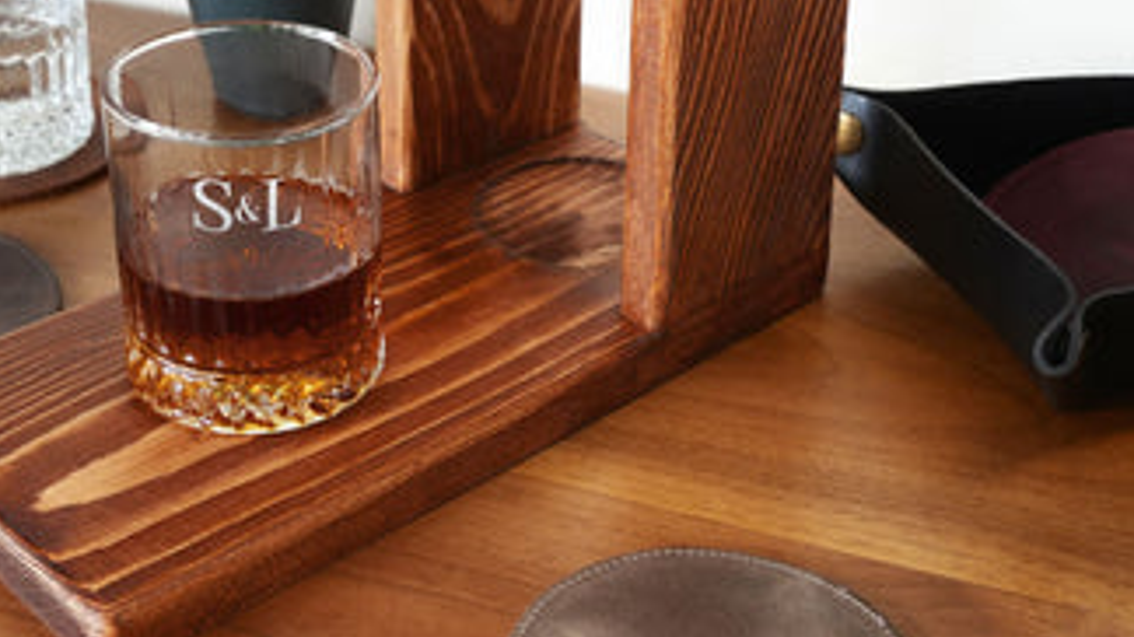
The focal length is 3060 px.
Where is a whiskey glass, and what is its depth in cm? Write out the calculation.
Location: (246, 222)
Edge pixels: (236, 22), (260, 432)
Apparent size = sqrt((260 - 236)**2 + (432 - 22)**2) = 411 px
True size ~ 11.4 cm
Depth = focal length * true size / apparent size = 3060 * 11.4 / 411 = 84.9 cm
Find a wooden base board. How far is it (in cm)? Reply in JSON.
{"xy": [334, 481], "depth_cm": 82.6}
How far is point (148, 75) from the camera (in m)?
0.88
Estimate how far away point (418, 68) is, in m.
0.95
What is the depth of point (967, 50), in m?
1.05
